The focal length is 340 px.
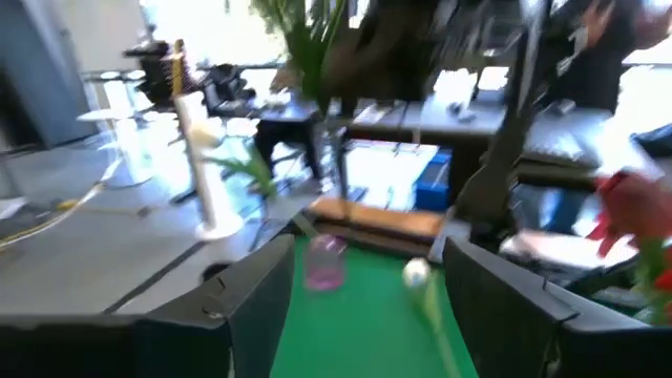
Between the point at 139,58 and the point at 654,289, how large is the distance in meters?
2.71

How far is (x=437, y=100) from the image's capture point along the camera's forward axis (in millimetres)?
1109

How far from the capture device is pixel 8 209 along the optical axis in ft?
8.23

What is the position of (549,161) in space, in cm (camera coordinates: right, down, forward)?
(49.0, -7.3, 78.8)

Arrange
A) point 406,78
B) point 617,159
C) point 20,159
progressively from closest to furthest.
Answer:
1. point 406,78
2. point 617,159
3. point 20,159

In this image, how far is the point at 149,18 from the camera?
334.6cm

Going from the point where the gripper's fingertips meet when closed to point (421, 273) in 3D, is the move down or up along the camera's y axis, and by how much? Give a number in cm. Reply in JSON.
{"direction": "down", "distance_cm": 10.8}

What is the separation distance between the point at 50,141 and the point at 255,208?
11.872 ft

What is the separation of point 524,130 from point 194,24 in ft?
11.62

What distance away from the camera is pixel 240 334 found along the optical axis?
0.06 metres

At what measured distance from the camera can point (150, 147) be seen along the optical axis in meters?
3.98

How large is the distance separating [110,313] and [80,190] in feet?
6.54

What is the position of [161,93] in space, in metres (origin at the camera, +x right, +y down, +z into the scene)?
(-1.164, -0.644, 2.207)

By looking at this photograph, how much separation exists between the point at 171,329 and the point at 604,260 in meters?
0.68

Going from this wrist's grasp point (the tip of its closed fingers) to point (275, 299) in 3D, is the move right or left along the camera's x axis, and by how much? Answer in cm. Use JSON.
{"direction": "left", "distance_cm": 2.6}

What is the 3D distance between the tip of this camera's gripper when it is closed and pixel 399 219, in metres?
0.63

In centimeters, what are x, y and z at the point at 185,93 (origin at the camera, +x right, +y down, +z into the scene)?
(-93.7, -60.0, 206.0)

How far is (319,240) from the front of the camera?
54.7cm

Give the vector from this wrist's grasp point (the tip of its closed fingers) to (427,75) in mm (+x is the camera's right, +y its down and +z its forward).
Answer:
(47, -95, 109)

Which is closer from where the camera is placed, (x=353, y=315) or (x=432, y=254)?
(x=353, y=315)

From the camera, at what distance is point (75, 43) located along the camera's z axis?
3.62m

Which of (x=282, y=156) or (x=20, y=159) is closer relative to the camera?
(x=282, y=156)

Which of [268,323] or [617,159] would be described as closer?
[268,323]

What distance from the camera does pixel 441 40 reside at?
0.21 meters

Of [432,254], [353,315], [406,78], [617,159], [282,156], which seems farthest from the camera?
[282,156]

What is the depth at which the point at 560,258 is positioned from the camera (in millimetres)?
572

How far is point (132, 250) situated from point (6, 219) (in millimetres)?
1112
